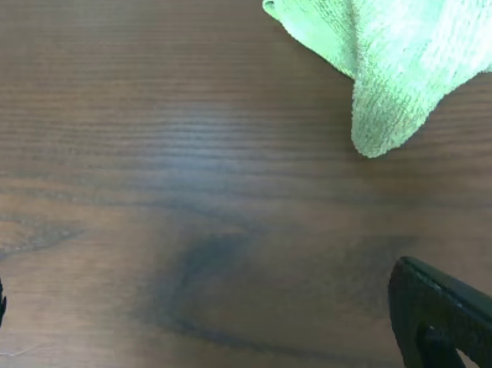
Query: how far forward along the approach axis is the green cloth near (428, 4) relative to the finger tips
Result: 130 mm
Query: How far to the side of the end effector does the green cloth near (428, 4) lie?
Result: right by 114 mm
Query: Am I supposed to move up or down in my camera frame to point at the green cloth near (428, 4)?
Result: up
